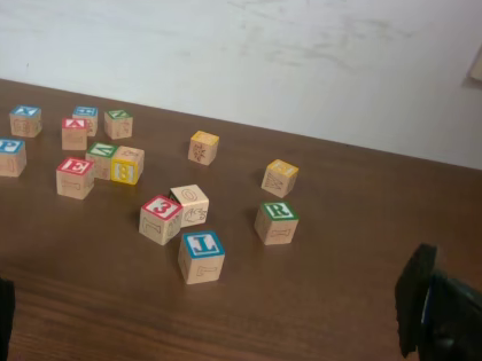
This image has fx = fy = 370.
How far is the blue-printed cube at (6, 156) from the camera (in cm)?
42.1
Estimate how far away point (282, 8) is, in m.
0.534
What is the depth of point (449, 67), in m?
0.540
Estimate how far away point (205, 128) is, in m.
0.593
